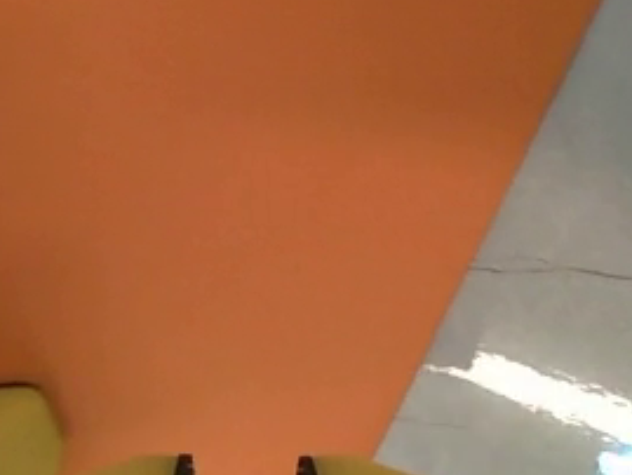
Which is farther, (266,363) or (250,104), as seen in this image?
(266,363)

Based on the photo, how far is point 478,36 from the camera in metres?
0.12

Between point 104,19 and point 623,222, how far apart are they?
76 mm

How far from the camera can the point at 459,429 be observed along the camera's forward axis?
0.501 ft

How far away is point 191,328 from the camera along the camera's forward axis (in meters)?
0.15

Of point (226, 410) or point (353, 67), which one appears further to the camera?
point (226, 410)

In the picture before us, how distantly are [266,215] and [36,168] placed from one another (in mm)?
35

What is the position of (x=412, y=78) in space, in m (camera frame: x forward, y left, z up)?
(0.129, -0.013, 0.022)

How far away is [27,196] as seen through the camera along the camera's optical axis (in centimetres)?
13.6

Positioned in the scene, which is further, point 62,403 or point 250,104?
point 62,403

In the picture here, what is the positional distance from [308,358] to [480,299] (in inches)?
1.17

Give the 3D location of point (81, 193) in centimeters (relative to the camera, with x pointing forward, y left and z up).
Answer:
(13.7, 3.6, 0.7)

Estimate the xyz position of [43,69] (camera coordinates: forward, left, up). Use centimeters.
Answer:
(12.6, 3.8, 2.4)

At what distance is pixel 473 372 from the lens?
148mm

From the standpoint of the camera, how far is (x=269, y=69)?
0.424 ft

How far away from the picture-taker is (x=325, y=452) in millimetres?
163

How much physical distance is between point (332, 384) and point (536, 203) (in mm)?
46

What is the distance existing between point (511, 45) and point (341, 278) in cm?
4.4

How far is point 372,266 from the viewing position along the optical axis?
145 millimetres

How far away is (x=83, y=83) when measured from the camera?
12.8 centimetres
